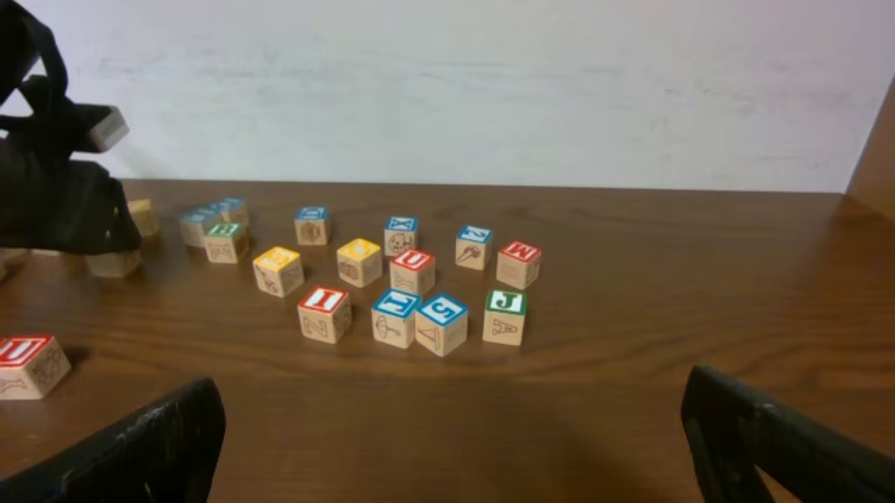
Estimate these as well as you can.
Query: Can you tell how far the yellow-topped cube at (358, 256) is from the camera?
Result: Around 400 mm
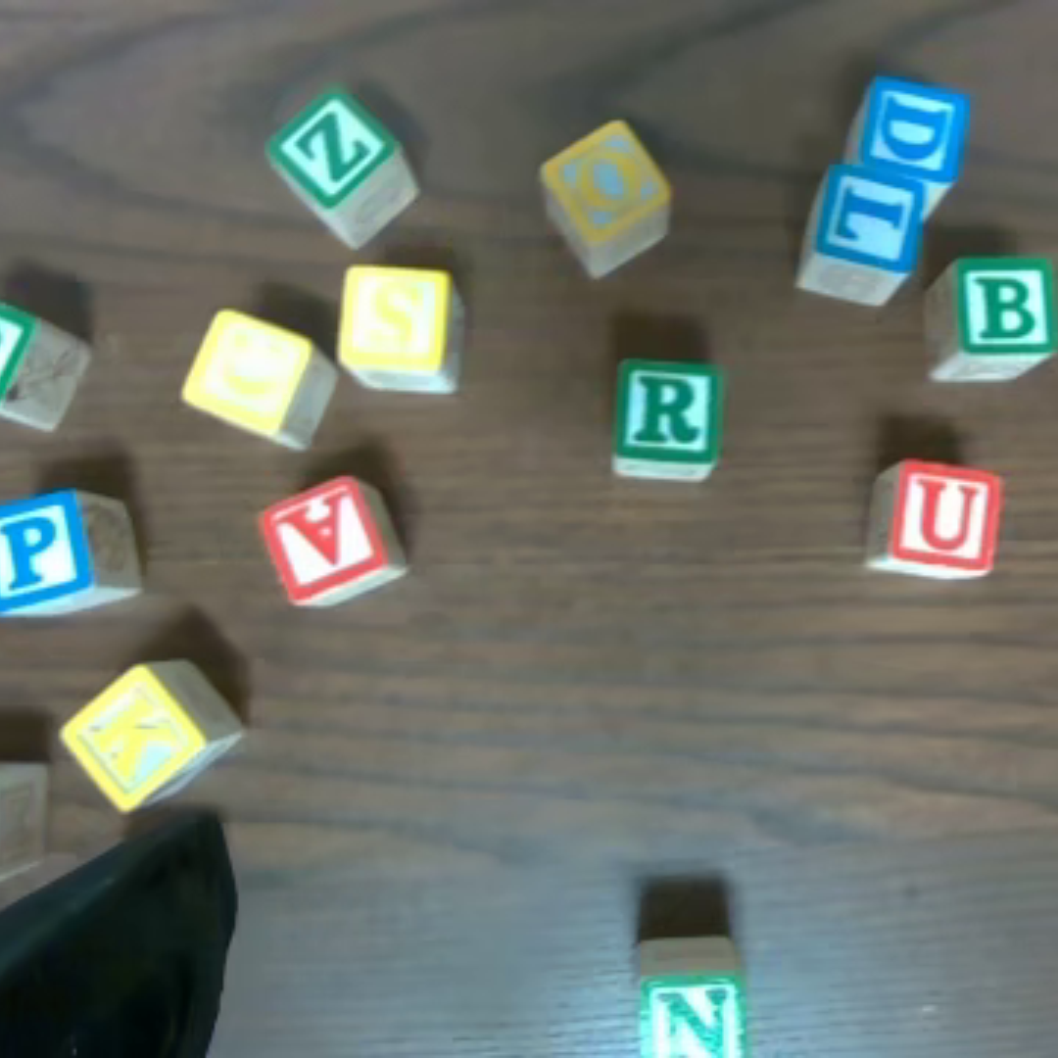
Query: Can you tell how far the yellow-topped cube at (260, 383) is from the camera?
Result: Around 275 mm
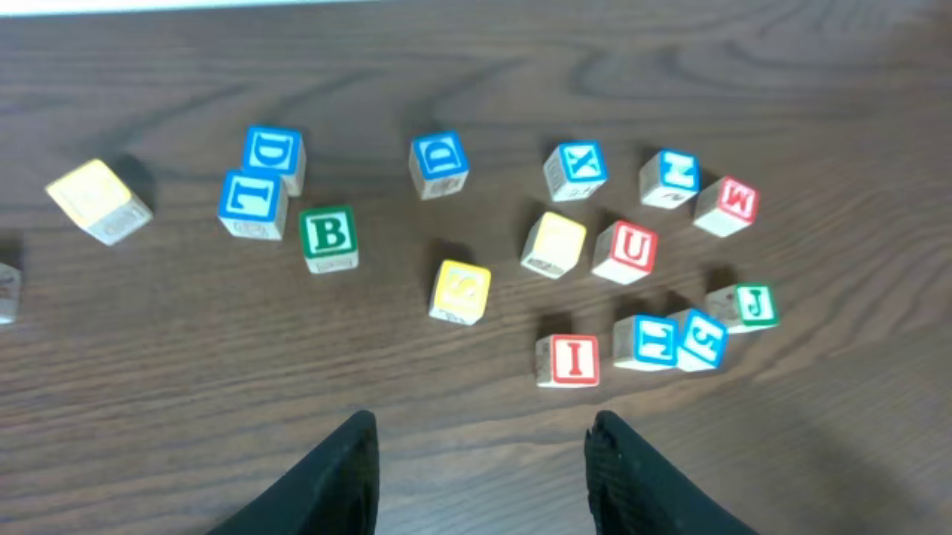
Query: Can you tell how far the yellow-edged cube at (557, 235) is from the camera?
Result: Around 306 mm
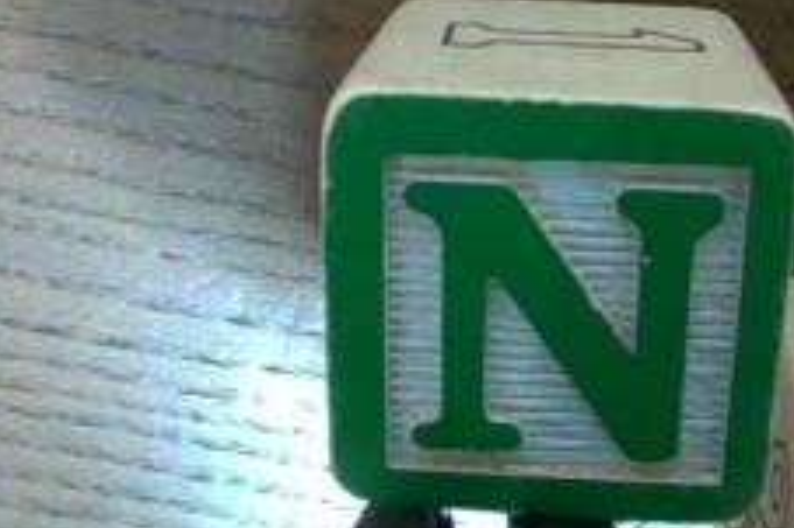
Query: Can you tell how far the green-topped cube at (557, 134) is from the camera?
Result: Around 68 mm
